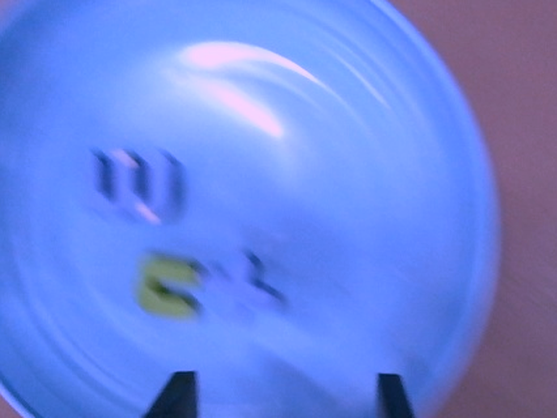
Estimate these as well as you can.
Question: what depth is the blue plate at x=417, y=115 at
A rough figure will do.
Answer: 7 inches

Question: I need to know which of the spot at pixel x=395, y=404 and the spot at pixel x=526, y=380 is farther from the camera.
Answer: the spot at pixel x=526, y=380

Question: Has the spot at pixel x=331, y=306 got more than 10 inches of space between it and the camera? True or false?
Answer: false

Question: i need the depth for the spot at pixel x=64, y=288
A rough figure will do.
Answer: 8 inches

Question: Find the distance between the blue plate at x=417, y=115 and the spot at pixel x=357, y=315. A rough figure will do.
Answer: 3 inches

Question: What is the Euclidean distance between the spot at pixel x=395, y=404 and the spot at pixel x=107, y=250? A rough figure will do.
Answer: 5 inches

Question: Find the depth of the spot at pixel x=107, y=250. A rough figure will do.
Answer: 8 inches

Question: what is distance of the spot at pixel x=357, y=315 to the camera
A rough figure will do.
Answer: 8 inches

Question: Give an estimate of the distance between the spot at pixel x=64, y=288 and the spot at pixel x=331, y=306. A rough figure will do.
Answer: 4 inches

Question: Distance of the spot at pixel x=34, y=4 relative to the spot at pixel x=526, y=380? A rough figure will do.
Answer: 9 inches

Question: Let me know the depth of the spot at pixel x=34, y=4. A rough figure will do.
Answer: 7 inches

